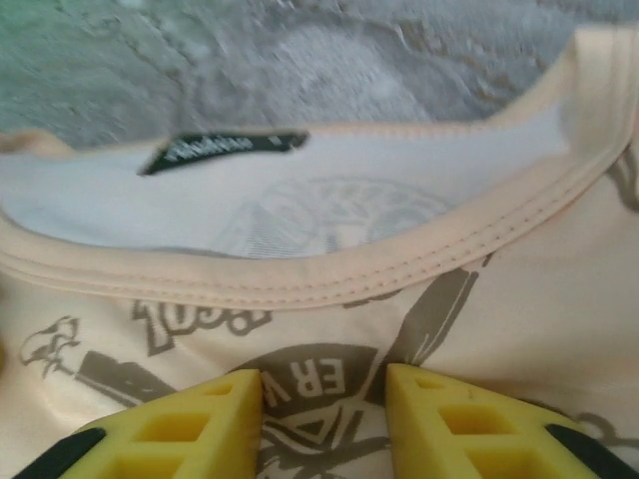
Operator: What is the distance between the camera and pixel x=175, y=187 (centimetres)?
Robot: 11.0 centimetres, roughly.
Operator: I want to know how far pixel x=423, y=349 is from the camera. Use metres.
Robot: Depth: 0.085 metres.
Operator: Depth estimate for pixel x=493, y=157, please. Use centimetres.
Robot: 9.6 centimetres or so.
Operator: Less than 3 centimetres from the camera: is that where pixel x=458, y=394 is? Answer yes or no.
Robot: no
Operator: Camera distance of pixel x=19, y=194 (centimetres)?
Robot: Close to 12.6 centimetres.
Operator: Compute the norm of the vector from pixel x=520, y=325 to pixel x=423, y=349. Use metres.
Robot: About 0.021 metres, straight-line.
